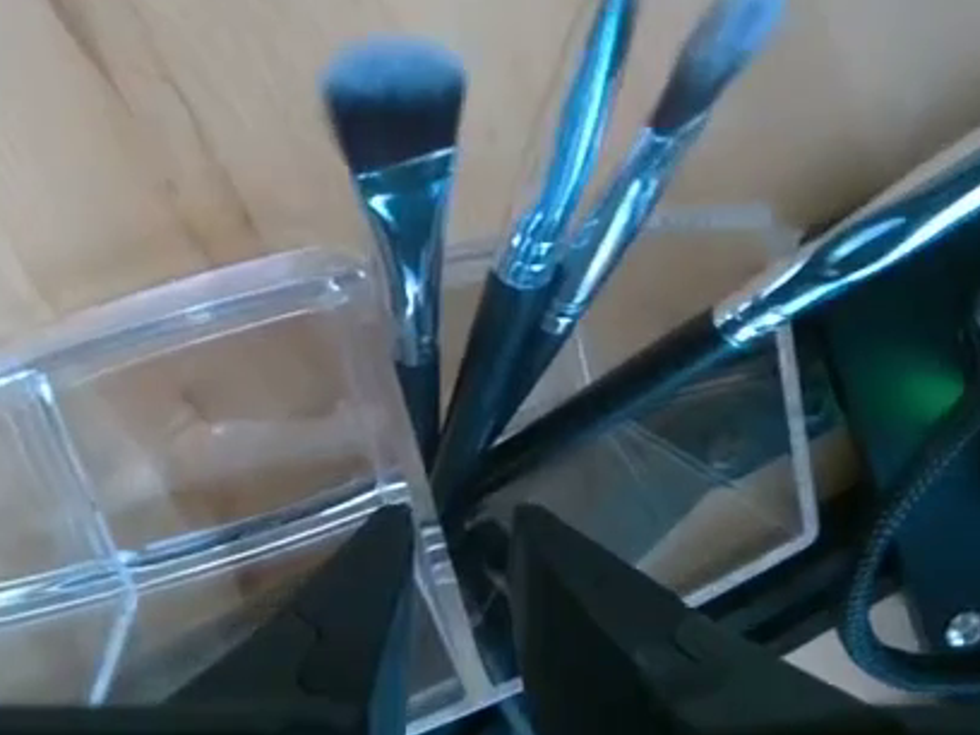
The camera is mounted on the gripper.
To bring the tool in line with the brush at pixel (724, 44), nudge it right.
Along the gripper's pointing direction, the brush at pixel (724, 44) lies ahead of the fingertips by 0.114 m.
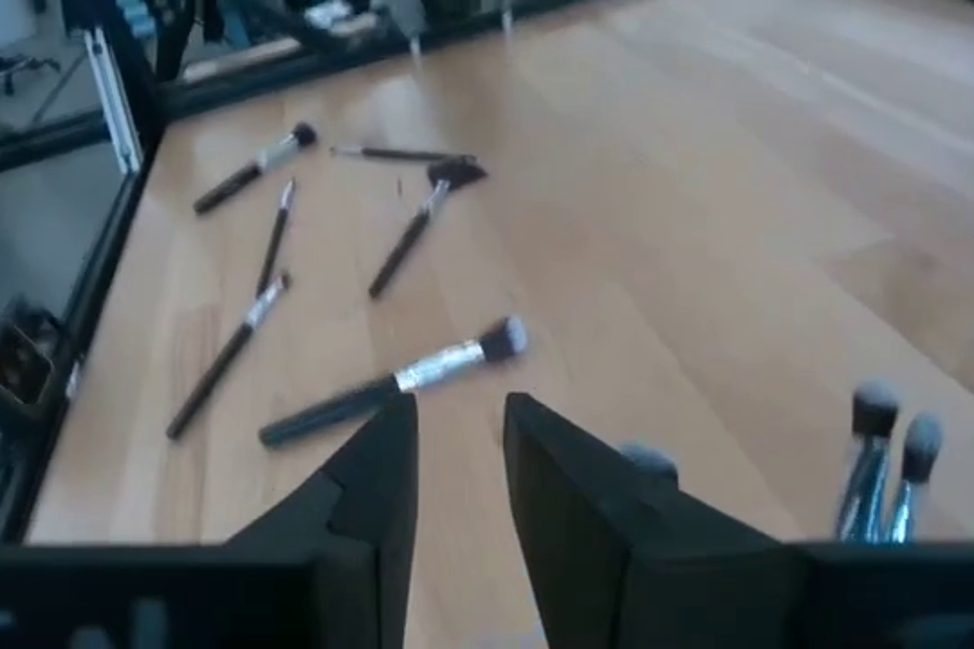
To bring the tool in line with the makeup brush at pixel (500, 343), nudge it right.
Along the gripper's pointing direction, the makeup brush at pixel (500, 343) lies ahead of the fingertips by 0.197 m.
